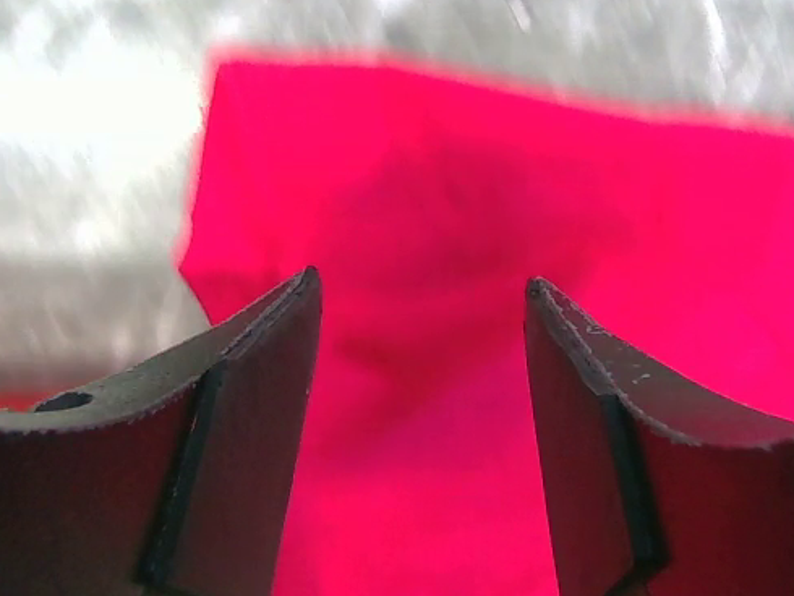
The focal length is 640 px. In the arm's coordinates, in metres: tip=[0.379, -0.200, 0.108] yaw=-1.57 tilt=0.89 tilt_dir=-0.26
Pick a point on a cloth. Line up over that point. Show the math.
Cloth: pixel (785, 266)
Where the gripper would land: (360, 255)
Gap right in the image ≈ 0.187 m
Gap up in the image ≈ -0.008 m
Image right, in the arm's axes = (cos(yaw), sin(yaw)) = (cos(-1.57), sin(-1.57)) = (0.001, -1.000)
Image up, in the arm's axes = (-sin(yaw), cos(yaw)) = (1.000, 0.001)
Move = gap right * image right + gap up * image up = 0.187 * (0.001, -1.000) + (-0.008) * (1.000, 0.001) = (-0.008, -0.187) m
Goal = tip + move = (0.379, -0.200) + (-0.008, -0.187) = (0.371, -0.387) m
Distance to move = sqrt((-0.008)^2 + (-0.187)^2) = 0.187 m
Already lined up (within 0.02 m)? 0.187 >= 0.02, so no
